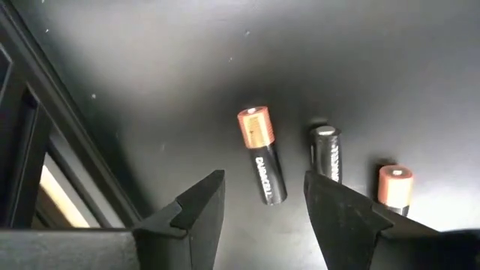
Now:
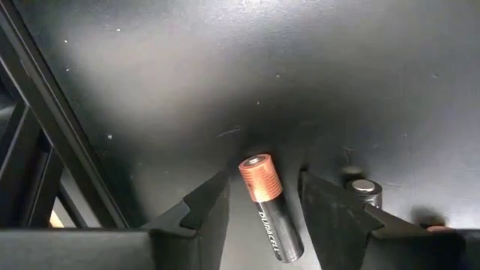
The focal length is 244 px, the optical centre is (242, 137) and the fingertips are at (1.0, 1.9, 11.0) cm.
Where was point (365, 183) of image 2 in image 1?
[328, 128]
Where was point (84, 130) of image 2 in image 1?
[70, 93]
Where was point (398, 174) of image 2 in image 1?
[357, 123]
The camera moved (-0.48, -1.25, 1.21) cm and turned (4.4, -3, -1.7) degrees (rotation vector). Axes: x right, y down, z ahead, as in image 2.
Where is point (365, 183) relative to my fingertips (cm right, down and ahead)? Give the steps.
In image 1: (328, 128)
Lens distortion: small
Without the rotation = (328, 128) rotated by (-4.4, 3, 1.7) degrees = (343, 150)
Shift in y = 150 - 183 = -33 px
Pixels from centre = 150 - 137 = 13 px
Depth = (focal length × move down - pixels from centre × move ahead) / shift = (244 × (-1.25) - 13 × 1.21) / (-33) = (-305 - 15.73) / (-33) = -320.73 / (-33) = 9.7 cm
Right of the camera = (x - centre x) × depth / focal length = (365 - 242) × 9.7 / 244 = 4.9 cm
Down from the camera = (y - centre y) × depth / focal length = (183 - 137) × 9.7 / 244 = 1.8 cm
Offset = (right, down, depth) - fingertips = (4.9, 1.8, 9.7) - (1.0, 1.9, 11.0) = (3.9, -0.1, -1.3) cm
Between the fingers? maybe
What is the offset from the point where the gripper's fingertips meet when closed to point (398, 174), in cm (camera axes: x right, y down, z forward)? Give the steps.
In image 1: (357, 123)
Lens distortion: small
Without the rotation = (357, 123) rotated by (-4.4, 3, 1.7) degrees = (373, 145)
Shift in y = 145 - 174 = -29 px
Pixels from centre = 145 - 137 = 8 px
Depth = (focal length × move down - pixels from centre × move ahead) / shift = (244 × (-1.25) - 8 × 1.21) / (-29) = (-305 - 9.68) / (-29) = -314.68 / (-29) = 10.9 cm
Right of the camera = (x - centre x) × depth / focal length = (398 - 242) × 10.9 / 244 = 7.0 cm
Down from the camera = (y - centre y) × depth / focal length = (174 - 137) × 10.9 / 244 = 1.7 cm
Offset = (right, down, depth) - fingertips = (7.0, 1.7, 10.9) - (1.0, 1.9, 11.0) = (6.0, -0.2, -0.1) cm
Between the fingers? no
